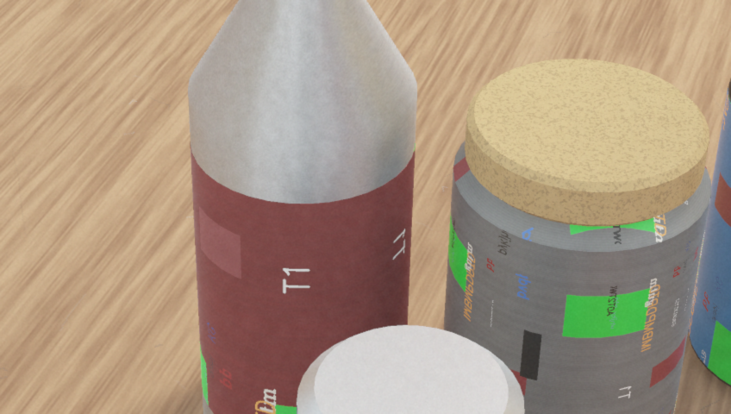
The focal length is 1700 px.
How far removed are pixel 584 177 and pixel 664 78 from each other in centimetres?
31.4

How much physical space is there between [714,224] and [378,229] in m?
0.13

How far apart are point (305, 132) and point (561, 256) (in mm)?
80

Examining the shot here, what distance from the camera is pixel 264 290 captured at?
20.12 inches

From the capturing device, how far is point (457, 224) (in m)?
0.50

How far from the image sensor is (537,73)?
51.1 centimetres

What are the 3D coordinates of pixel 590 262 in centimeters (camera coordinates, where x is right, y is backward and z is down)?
(6.3, -47.5, 1.6)

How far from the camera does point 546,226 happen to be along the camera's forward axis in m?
0.47

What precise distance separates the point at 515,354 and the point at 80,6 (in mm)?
384

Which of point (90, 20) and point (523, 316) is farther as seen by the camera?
point (90, 20)

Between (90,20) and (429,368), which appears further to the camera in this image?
(90,20)

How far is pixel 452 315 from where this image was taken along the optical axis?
20.47 inches

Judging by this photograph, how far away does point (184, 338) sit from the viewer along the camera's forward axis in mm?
613

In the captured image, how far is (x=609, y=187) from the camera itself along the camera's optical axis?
465mm

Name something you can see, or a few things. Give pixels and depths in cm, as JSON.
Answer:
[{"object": "jar", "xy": [579, 234], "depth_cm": 47.3}]

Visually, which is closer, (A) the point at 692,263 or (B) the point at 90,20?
(A) the point at 692,263

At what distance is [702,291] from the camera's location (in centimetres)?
59.2

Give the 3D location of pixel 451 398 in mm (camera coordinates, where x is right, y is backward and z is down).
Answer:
(20, -391, 44)
